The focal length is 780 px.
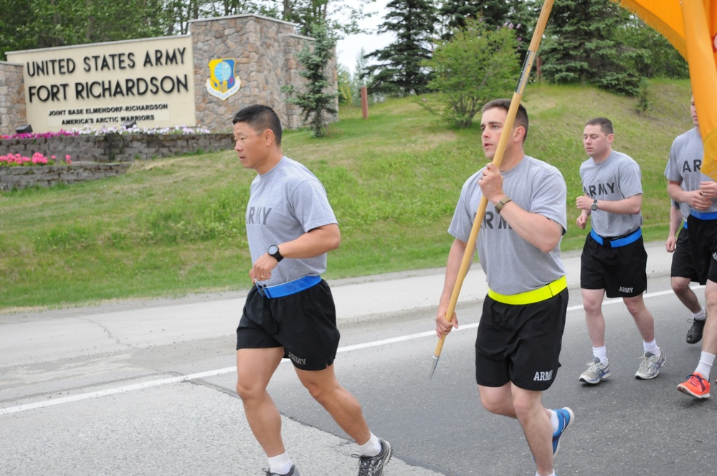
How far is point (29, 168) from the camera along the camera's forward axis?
18172 millimetres

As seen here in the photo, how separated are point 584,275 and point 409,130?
15.1m

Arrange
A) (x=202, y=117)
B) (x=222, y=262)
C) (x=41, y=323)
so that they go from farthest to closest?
(x=202, y=117) > (x=222, y=262) > (x=41, y=323)

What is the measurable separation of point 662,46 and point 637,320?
32.4m

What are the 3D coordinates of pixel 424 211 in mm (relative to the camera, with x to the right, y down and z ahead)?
(1366, -539, 16172)

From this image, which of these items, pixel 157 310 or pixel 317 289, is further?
pixel 157 310

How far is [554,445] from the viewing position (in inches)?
164

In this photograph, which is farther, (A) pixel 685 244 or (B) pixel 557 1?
(B) pixel 557 1

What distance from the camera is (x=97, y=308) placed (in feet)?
33.6

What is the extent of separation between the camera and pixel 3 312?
10.2 m

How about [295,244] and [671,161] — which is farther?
[671,161]

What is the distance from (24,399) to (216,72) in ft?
58.3

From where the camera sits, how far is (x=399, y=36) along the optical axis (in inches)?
1422

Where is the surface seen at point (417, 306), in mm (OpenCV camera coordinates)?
(725, 839, 9617)

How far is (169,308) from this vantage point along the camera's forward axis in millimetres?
9938

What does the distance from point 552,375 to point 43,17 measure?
38.1m

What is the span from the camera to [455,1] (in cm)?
3234

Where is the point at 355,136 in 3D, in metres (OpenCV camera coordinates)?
(-0.09, -2.69, 20.83)

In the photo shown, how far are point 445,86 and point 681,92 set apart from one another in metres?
14.0

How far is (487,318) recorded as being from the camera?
4.20 metres

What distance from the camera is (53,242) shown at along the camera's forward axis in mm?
13461

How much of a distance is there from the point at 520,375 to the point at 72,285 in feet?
31.5

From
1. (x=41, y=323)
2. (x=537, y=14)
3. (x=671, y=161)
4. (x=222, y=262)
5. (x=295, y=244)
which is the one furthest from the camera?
(x=537, y=14)
